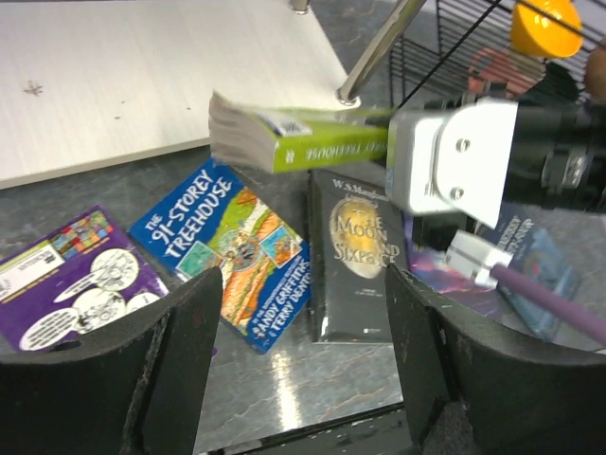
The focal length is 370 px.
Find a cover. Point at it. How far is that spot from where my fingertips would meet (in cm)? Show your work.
Where the fingertips would meet: pixel (304, 275), depth: about 14.9 cm
Cover: pixel (211, 222), depth: about 42.0 cm
Forward = object depth - fingertip depth = 42.0 - 14.9 = 27.1 cm
Right of the fingertips: about -10.8 cm
Down from the fingertips: about -2.6 cm
Distance = sqrt(forward^2 + right^2 + down^2) = sqrt(27.1^2 + (-10.8)^2 + (-2.6)^2) = 29.3 cm
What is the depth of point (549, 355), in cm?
6.3
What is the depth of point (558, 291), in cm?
59.2
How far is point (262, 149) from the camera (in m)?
0.247
